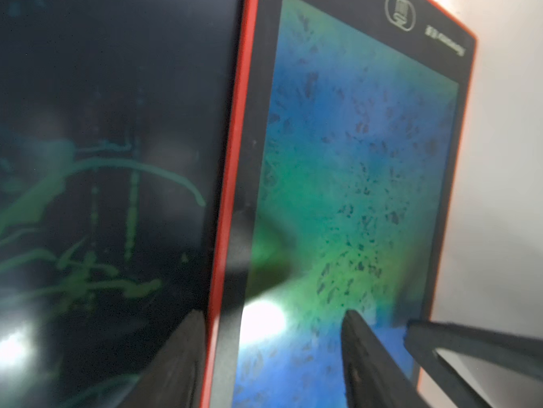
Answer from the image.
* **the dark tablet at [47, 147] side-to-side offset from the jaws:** 59 millimetres left
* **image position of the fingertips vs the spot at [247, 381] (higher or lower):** higher
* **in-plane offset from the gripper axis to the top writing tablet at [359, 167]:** 38 millimetres right, then 40 millimetres up
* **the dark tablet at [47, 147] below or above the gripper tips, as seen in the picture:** above
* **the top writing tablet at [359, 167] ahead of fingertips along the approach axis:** 40 millimetres
